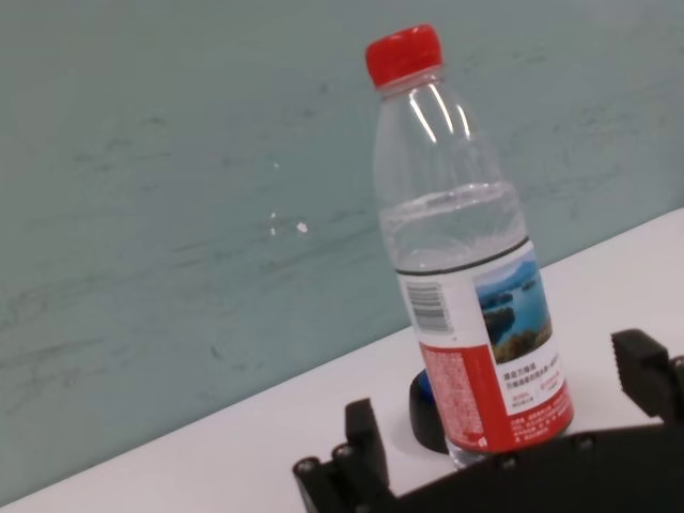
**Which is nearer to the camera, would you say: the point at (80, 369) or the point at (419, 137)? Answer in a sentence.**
Depth-wise, of the point at (80, 369) and the point at (419, 137), the nearer is the point at (419, 137).

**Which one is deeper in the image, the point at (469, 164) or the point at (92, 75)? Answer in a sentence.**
Of the point at (92, 75) and the point at (469, 164), the one with the larger depth is the point at (92, 75).

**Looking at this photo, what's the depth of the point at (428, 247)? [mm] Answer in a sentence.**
The point at (428, 247) appears at a camera distance of 280 mm.

